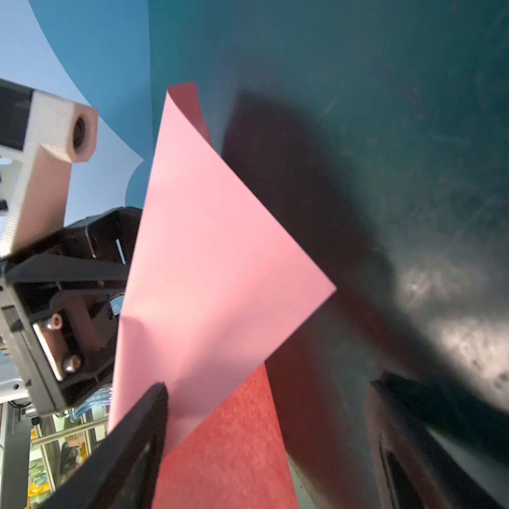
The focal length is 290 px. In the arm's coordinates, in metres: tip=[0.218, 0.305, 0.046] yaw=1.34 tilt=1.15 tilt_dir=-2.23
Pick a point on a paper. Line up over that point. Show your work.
Paper: at (226, 285)
Where the gripper would land: (341, 371)
Error right in the image ≈ -0.015 m
Error up in the image ≈ 0.033 m
Image right, in the arm's axes = (cos(yaw), sin(yaw)) = (cos(1.34), sin(1.34)) = (0.229, 0.973)
Image up, in the arm's axes = (-sin(yaw), cos(yaw)) = (-0.973, 0.229)
Move = error right × image right + error up × image up = -0.015 × (0.229, 0.973) + 0.033 × (-0.973, 0.229) = (-0.036, -0.007) m
New position = tip + move = (0.218, 0.305) + (-0.036, -0.007) = (0.182, 0.298) m
Length of the move = √((-0.036)² + (-0.007)²) = 0.037 m
Lined up to begin with (within 0.02 m)? 0.037 ≥ 0.02, so no
